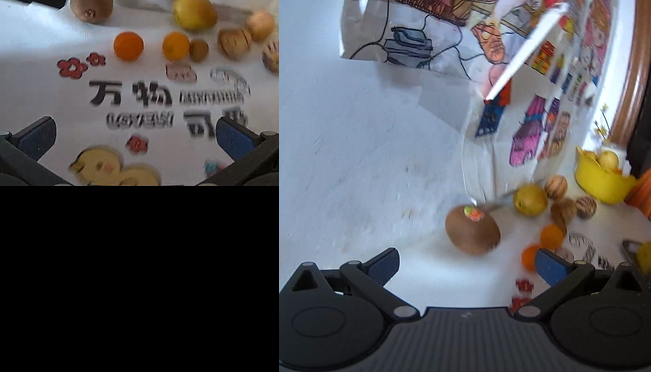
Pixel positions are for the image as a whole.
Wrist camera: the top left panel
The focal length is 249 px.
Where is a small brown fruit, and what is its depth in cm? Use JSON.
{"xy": [199, 50], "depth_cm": 29.8}
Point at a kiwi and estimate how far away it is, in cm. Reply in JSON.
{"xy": [92, 1], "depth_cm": 28.9}
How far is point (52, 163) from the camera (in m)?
0.176
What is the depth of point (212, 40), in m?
0.354
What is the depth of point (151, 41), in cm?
31.7
